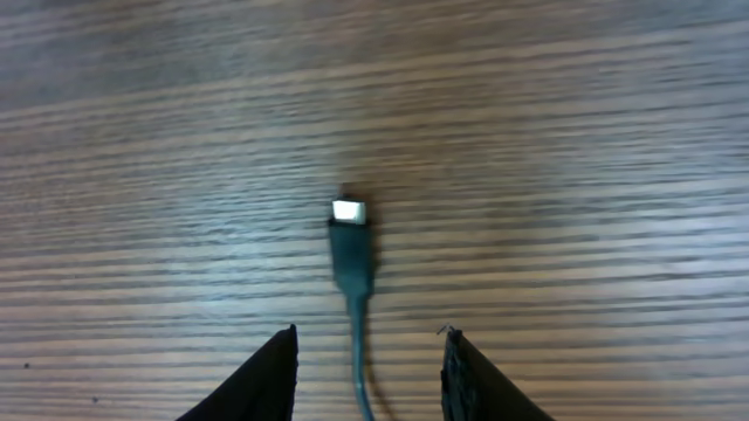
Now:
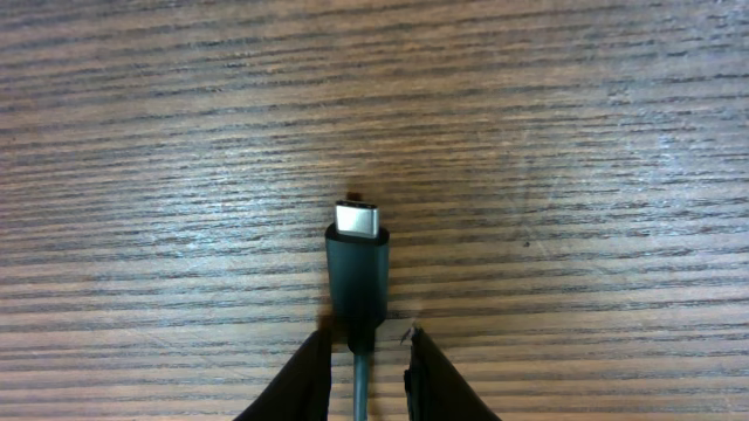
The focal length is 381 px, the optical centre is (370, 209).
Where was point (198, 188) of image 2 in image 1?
[240, 193]
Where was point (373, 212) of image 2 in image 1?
[362, 205]
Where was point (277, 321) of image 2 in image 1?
[294, 295]
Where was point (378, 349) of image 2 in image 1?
[372, 314]
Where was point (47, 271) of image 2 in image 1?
[129, 255]
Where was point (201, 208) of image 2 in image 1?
[242, 207]
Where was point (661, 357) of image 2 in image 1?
[594, 327]
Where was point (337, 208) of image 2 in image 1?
[335, 205]
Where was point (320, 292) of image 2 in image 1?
[325, 272]
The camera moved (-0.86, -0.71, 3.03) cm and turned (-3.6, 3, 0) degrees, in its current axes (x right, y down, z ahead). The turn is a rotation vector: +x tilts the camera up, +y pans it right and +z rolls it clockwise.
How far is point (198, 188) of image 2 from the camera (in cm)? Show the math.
In image 1: (240, 193)
Lens distortion: small
With the camera's turn undone = (240, 193) rotated by (3.6, -3, 0) degrees = (217, 168)
Parallax in y = 168 - 188 = -20 px
Pixels from centre = 168 - 209 = -41 px
Depth = (focal length * move down - pixels from centre * move ahead) / parallax = (381 * (-0.71) - (-41) * 3.03) / (-20) = (-270.51 - (-124.23)) / (-20) = -146.28 / (-20) = 7.3 cm
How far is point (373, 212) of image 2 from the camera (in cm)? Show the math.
In image 1: (362, 205)
Lens distortion: small
With the camera's turn undone = (362, 205) rotated by (3.6, -3, 0) degrees = (342, 181)
Parallax in x = 342 - 373 = -31 px
Pixels from centre = 342 - 370 = -28 px
Depth = (focal length * move right - pixels from centre * move ahead) / parallax = (381 * (-0.86) - (-28) * 3.03) / (-31) = (-327.66 - (-84.84)) / (-31) = -242.82 / (-31) = 7.8 cm
